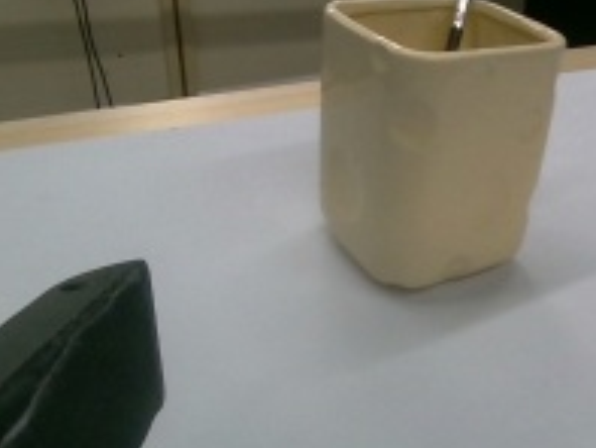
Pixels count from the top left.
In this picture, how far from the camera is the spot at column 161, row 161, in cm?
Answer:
39.3 cm
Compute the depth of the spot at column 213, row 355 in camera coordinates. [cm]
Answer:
25.8 cm
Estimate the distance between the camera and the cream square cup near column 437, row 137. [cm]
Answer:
24.0 cm
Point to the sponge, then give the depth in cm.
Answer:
No sponge in view, so I can't say.
